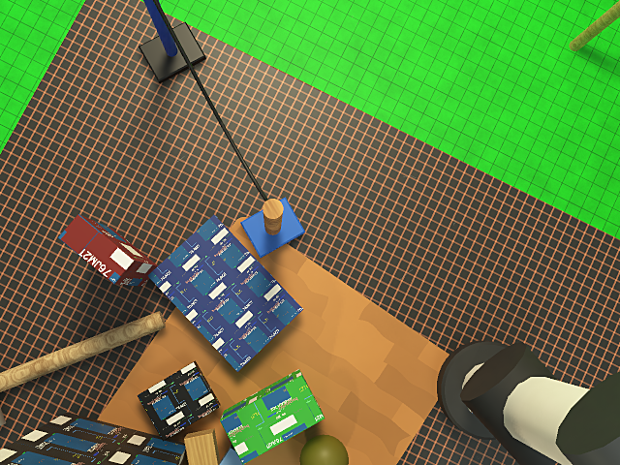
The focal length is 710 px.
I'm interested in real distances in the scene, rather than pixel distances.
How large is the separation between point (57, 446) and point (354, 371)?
409 mm

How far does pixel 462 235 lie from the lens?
1.043m

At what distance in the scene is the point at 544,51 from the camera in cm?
174.4

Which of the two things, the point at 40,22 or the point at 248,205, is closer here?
the point at 248,205

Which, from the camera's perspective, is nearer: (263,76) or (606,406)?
(606,406)

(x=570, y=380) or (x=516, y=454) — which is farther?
(x=570, y=380)

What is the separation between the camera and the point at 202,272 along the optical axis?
98.5 cm

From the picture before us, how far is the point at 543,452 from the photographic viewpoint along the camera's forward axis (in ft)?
2.363

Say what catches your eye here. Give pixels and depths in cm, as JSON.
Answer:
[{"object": "book", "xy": [225, 293], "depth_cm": 98.5}]

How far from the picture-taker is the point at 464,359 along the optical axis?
38.97 inches

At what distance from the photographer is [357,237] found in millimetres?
1034

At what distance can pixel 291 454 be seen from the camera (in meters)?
1.000

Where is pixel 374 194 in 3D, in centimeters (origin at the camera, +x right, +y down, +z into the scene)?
(9.5, -5.6, 104.2)

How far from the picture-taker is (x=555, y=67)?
1.742 meters

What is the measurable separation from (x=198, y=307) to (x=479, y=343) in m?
0.396

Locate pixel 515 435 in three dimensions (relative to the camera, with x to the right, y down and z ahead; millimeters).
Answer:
(231, 228, 794)

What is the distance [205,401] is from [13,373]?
265mm

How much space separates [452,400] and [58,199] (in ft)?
2.056
